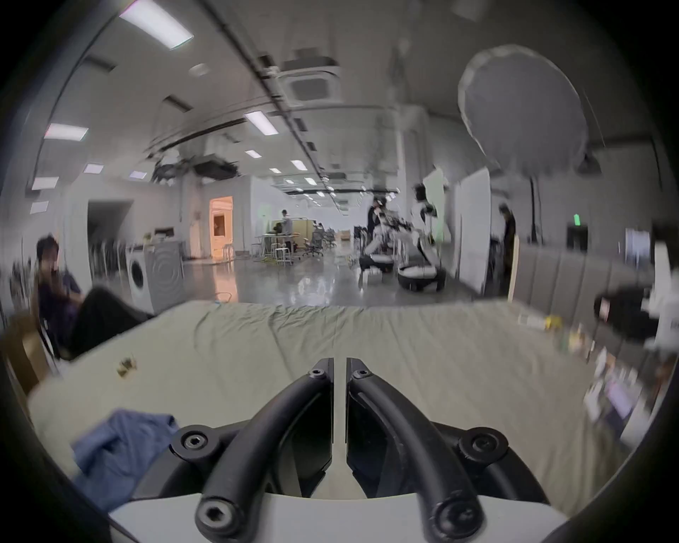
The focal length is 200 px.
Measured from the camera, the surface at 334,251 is 6.5 m away.
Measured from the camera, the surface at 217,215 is 6.1 m away.
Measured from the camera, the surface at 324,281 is 3.7 m away.
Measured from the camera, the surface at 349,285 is 3.4 m away.
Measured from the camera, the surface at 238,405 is 0.3 m away.
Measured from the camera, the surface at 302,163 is 6.0 m away.
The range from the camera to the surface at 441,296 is 2.6 m.
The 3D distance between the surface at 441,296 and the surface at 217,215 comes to 7.1 m.
